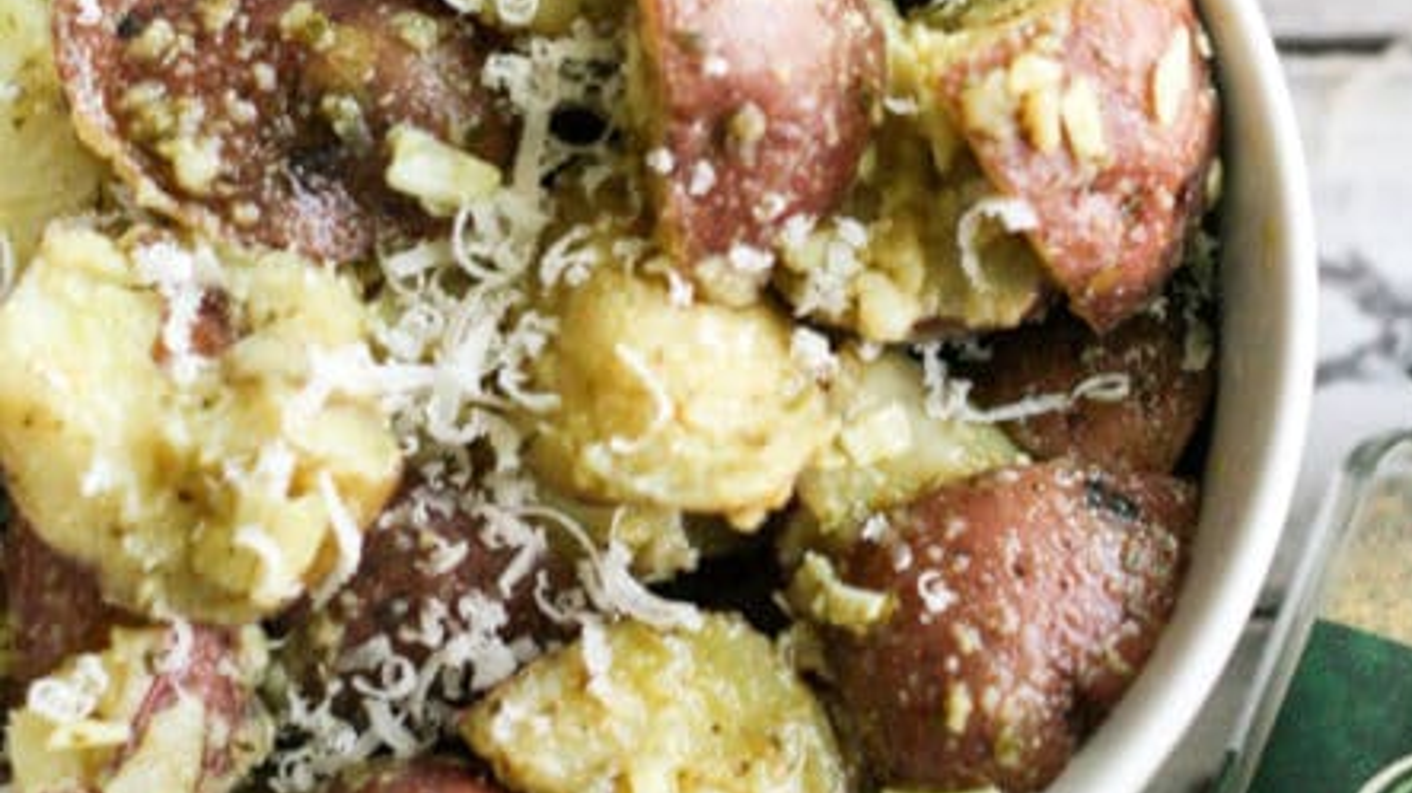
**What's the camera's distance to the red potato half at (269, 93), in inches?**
18.9in or so.

